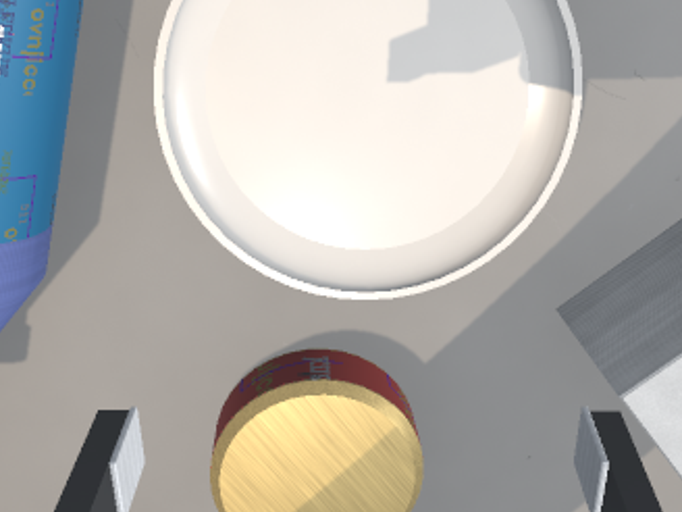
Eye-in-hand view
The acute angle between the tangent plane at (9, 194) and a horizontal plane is 49 degrees.
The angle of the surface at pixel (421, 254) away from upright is 66 degrees.
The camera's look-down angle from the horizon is 69 degrees.
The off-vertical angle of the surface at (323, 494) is 90 degrees.
